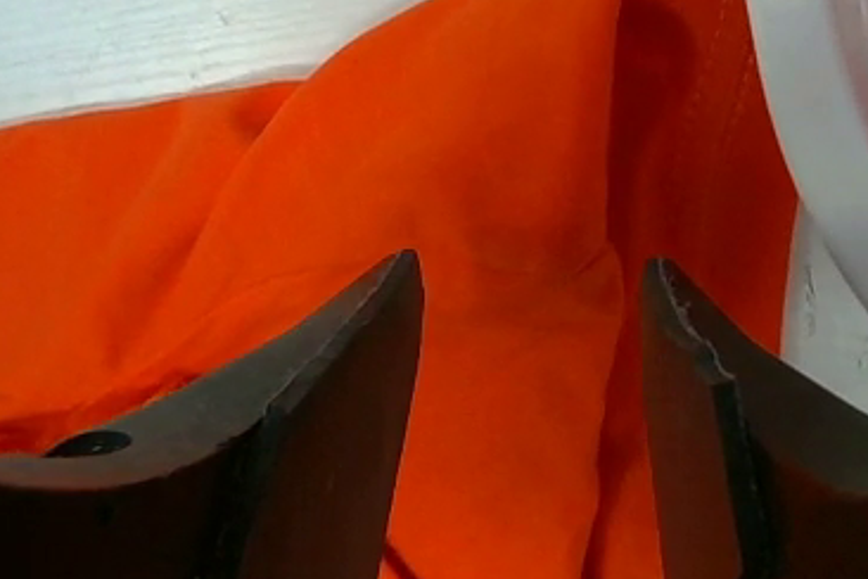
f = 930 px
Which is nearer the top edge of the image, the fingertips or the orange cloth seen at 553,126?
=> The orange cloth seen at 553,126.
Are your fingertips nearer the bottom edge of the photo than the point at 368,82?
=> Yes.
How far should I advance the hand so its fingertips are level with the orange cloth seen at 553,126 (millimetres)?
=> About 38 millimetres.
